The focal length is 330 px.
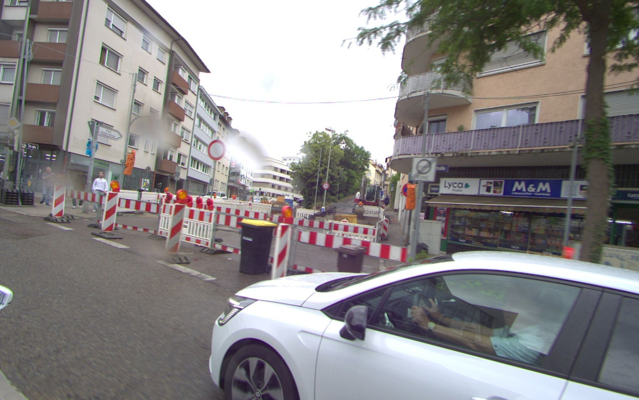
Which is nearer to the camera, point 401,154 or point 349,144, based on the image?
point 401,154

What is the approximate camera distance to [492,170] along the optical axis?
13.7 meters

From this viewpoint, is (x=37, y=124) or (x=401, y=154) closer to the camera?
(x=401, y=154)

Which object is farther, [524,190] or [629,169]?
[524,190]

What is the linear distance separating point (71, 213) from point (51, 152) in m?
14.9

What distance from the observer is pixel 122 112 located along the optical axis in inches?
1115

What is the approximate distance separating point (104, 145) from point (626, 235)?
1307 inches

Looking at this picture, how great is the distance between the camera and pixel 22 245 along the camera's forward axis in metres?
6.62

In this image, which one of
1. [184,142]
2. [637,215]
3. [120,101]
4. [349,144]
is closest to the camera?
[637,215]

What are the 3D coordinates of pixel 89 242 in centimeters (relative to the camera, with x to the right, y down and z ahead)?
(-560, 78, 794)

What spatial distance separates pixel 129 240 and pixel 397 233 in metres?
17.2

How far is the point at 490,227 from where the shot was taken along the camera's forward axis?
15.3 m

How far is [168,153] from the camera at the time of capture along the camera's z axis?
35414mm

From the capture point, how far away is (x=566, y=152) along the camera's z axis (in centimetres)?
1077

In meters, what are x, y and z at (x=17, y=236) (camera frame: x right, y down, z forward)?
(-6.97, 0.61, 7.56)

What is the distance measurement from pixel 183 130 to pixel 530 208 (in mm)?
37252

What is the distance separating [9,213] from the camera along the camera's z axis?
1139cm

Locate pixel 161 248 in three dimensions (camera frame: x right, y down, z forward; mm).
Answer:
(-4047, 951, 8323)

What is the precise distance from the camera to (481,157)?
42.2ft

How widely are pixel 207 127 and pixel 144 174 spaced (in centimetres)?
1729

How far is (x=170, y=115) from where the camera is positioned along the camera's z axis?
34212 millimetres

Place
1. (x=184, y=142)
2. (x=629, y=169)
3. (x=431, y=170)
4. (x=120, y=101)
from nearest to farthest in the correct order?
(x=431, y=170) < (x=629, y=169) < (x=120, y=101) < (x=184, y=142)

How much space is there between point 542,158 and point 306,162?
31670mm
